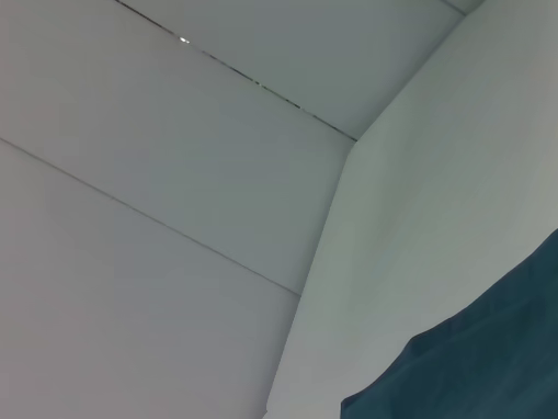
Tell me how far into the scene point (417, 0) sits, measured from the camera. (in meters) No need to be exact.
1.07 meters
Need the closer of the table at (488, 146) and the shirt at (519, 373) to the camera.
the shirt
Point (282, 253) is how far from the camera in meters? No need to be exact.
1.19 meters
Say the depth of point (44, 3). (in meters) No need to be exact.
1.21 meters
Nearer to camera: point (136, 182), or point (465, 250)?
point (465, 250)
